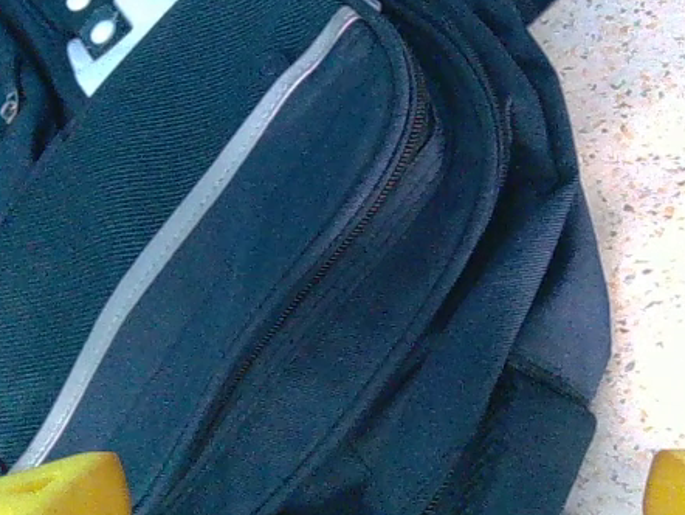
(1) How far away from the viewer does the spot at (34, 241) sit (inches)?
Solution: 10.9 in
(2) Estimate the distance between the camera and the spot at (55, 447). Give it in inches.
Solution: 9.6 in
(3) how far away is the spot at (488, 186) from the camera in this shot
Give it in inches.
Solution: 7.5 in
(4) Along the viewing direction, how far away is the spot at (678, 137) (inches)?
Solution: 8.3 in
(5) Distance to the spot at (19, 86) exceeds distance to the spot at (289, 255) by how much (inches)?
Solution: 5.0 in
